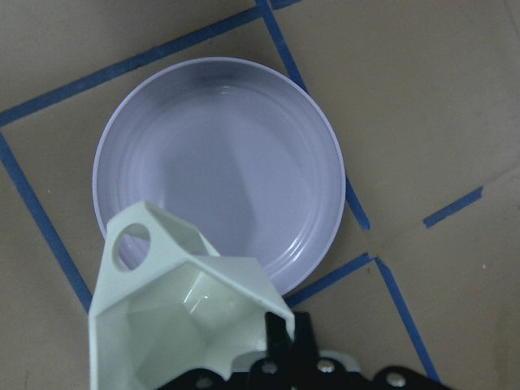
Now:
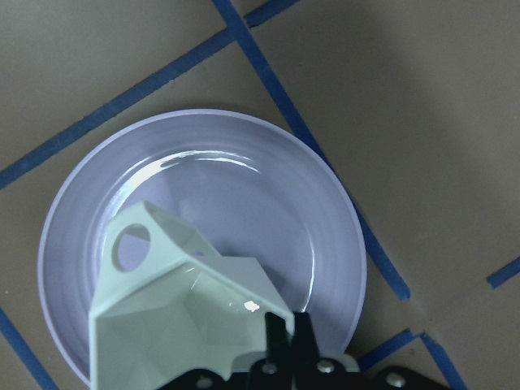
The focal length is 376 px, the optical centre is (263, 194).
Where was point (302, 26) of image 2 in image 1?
[311, 15]
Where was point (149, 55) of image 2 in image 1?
[194, 16]
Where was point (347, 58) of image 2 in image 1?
[340, 44]
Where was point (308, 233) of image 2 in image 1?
[301, 170]
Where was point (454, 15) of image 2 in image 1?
[416, 27]
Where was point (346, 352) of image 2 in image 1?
[320, 267]
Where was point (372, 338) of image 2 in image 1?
[339, 258]
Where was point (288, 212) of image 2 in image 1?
[288, 152]
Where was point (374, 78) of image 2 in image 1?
[358, 62]
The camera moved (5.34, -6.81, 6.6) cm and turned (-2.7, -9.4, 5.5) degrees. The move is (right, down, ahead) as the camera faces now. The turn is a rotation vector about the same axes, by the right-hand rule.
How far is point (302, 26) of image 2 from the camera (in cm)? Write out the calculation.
Same point in image 1: (311, 15)
Lens distortion: small
Without the rotation = (311, 15) rotated by (2.7, 9.4, -5.5) degrees = (358, -21)
Disparity in x = 358 − 302 = 56 px
Pixels from centre = 358 − 263 = 95 px
Depth = (focal length × move right − pixels from centre × move ahead) / disparity = (376 × 5.34 − 95 × 6.6) / 56 = (2007.84 − 627) / 56 = 1380.84 / 56 = 24.7 cm
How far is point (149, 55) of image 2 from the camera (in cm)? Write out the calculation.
Same point in image 1: (194, 16)
Lens distortion: small
Without the rotation = (194, 16) rotated by (2.7, 9.4, -5.5) degrees = (238, 2)
Disparity in x = 238 − 149 = 89 px
Pixels from centre = 238 − 263 = -25 px
Depth = (focal length × move right − pixels from centre × move ahead) / disparity = (376 × 5.34 − (-25) × 6.6) / 89 = (2007.84 − (-165)) / 89 = 2172.84 / 89 = 24.4 cm
